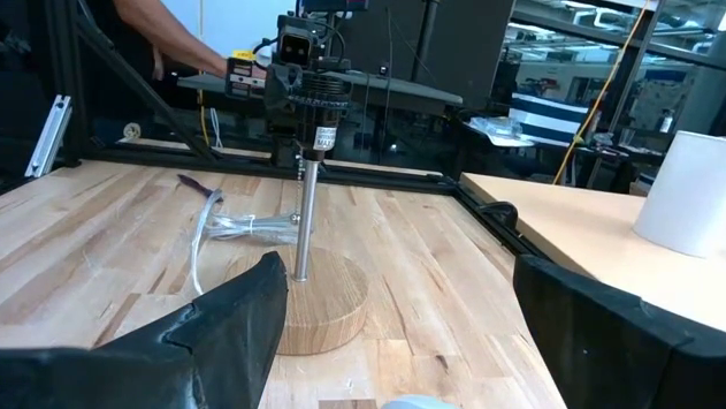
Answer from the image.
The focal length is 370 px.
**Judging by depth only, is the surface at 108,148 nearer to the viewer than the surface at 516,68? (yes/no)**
Yes.

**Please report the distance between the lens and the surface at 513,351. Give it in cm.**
About 36.0 centimetres.

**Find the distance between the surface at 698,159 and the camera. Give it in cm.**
About 73.2 centimetres.

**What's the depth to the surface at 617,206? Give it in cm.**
About 104.8 centimetres.

